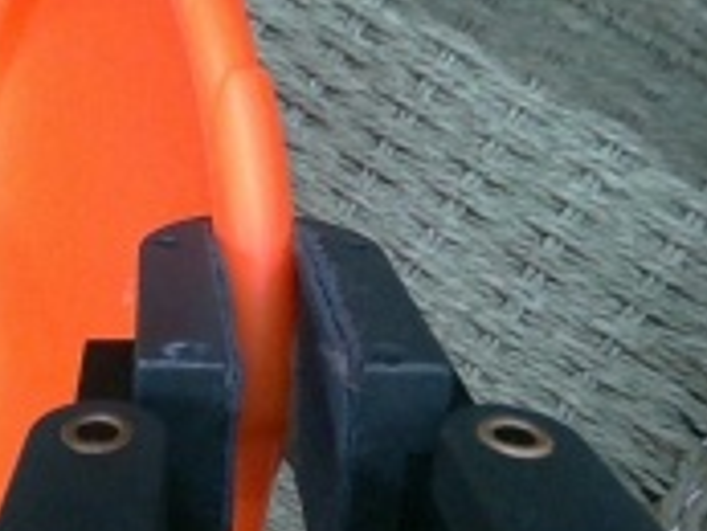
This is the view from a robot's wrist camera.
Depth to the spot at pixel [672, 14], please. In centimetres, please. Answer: 26.0 centimetres.
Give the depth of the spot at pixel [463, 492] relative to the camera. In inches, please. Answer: 2.7 inches.
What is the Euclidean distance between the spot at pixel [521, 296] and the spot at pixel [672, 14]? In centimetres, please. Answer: 8.6 centimetres.
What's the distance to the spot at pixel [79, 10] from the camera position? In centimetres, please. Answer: 18.4 centimetres.
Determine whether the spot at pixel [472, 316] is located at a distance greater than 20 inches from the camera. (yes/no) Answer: No.
